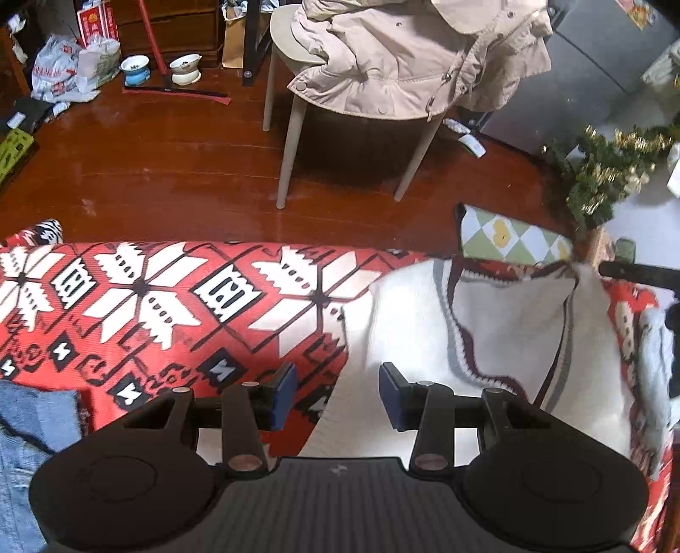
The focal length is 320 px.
distance from the chair @ 294,127 to the spot at 269,89 is roughly 0.341 metres
From the spot at 413,209 to the red patterned blanket @ 169,305 it is 0.845 metres.
The camera is separated from the white knit sweater @ 510,333 by 0.251 metres.
In camera coordinates, the spot at 475,55 has a depth of 0.379 metres.
Along the camera's viewing axis, the red patterned blanket @ 169,305 is 0.197 metres out.
When the green checked mat @ 510,237 and the beige jacket @ 417,55 are compared by distance to the camera, the closer is the beige jacket.
